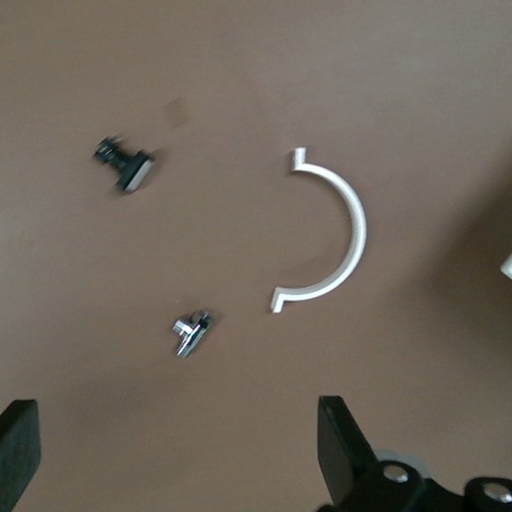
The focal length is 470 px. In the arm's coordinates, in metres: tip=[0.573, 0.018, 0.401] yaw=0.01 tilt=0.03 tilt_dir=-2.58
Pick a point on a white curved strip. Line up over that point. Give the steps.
White curved strip: pixel (284, 294)
Going straight down, the gripper lands at: (212, 246)
Offset right in the picture: about 0.083 m
Offset up in the picture: about -0.056 m
Picture right, in the arm's axes = (cos(yaw), sin(yaw)) = (cos(0.01), sin(0.01)) = (1.000, 0.010)
Picture up, in the arm's axes = (-sin(yaw), cos(yaw)) = (-0.010, 1.000)
Move = offset right * picture right + offset up * picture up = 0.083 * (1.000, 0.010) + (-0.056) * (-0.010, 1.000) = (0.084, -0.055) m
Target = tip + move = (0.573, 0.018) + (0.084, -0.055) = (0.657, -0.037) m
Distance to move = sqrt(0.084^2 + (-0.055)^2) = 0.100 m
Lined up before moving (within 0.02 m)? 0.100 >= 0.02, so no
